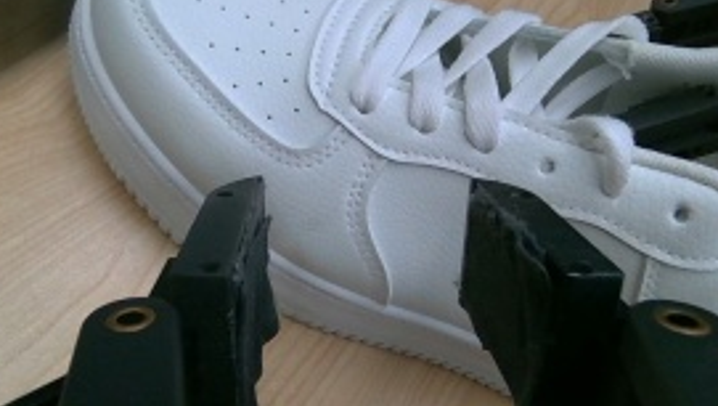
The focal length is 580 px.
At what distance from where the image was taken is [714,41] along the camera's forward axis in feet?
0.662

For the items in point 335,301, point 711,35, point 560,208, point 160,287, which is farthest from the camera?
point 711,35

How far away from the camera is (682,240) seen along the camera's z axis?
0.481 feet

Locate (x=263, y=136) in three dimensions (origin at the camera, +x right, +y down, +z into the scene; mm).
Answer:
(-26, -18, 152)

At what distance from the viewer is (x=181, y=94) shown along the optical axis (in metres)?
0.152

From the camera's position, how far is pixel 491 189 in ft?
0.345

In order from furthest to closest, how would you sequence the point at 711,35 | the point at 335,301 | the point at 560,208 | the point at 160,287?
the point at 711,35, the point at 335,301, the point at 560,208, the point at 160,287

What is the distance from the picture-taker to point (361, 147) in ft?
0.500

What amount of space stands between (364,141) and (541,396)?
0.088 metres

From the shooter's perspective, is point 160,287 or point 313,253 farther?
point 313,253

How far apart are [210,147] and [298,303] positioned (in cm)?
5.7

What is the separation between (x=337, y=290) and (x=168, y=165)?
61 mm

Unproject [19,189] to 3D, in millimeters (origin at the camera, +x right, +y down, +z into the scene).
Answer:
(-105, -4, 168)

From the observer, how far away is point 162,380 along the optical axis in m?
0.059

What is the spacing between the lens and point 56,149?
7.02 inches

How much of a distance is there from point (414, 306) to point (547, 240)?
88 mm

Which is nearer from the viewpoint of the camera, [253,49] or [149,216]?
[253,49]

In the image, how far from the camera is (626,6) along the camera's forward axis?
0.366 metres

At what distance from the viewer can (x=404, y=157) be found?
0.152m

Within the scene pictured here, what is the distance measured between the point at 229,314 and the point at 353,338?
12.6cm

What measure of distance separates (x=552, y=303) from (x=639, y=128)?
100 mm

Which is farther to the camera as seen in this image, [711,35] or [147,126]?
[711,35]

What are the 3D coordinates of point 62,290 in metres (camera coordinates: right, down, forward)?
(-0.088, 0.026, 0.162)
